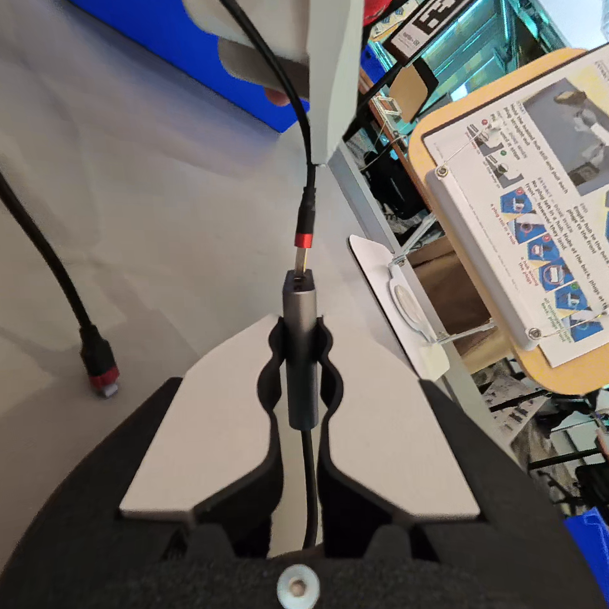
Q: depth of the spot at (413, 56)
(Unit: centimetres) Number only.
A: 107.7
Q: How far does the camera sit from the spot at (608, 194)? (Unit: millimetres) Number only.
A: 383
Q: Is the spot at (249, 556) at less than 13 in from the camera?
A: Yep
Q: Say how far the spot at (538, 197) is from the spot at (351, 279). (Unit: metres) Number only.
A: 0.211
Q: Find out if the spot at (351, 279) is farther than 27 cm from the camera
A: Yep
